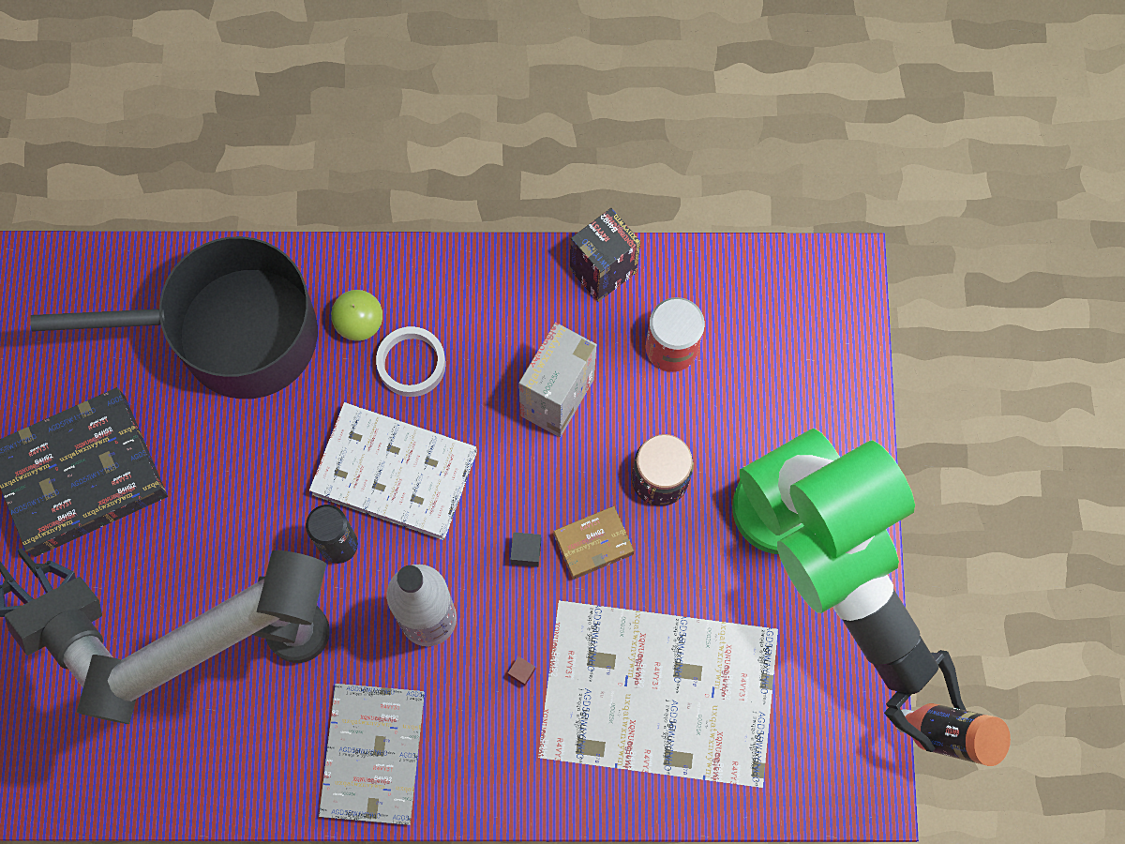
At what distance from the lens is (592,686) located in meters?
2.215

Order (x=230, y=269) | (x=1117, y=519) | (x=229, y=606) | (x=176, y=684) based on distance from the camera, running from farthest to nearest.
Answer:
(x=1117, y=519)
(x=230, y=269)
(x=176, y=684)
(x=229, y=606)

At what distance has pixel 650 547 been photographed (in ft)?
7.438

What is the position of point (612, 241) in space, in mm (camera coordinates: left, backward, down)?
(-68, -2259, -245)

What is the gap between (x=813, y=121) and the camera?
10.881ft

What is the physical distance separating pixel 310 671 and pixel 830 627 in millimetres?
698

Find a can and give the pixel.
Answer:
(332, 534)

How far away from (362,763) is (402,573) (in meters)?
0.358

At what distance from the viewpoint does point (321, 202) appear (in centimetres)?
326.4

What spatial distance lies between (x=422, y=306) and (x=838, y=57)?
4.505ft

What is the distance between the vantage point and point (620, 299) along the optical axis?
7.755ft

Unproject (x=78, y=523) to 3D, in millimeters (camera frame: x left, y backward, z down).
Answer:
(647, -2225, 136)

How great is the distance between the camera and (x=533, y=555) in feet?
7.300

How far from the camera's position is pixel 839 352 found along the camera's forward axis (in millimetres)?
2344

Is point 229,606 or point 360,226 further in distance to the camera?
point 360,226

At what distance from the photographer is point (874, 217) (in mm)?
3262

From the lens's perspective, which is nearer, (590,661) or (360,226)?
(590,661)

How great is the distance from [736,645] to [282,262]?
81.1 centimetres
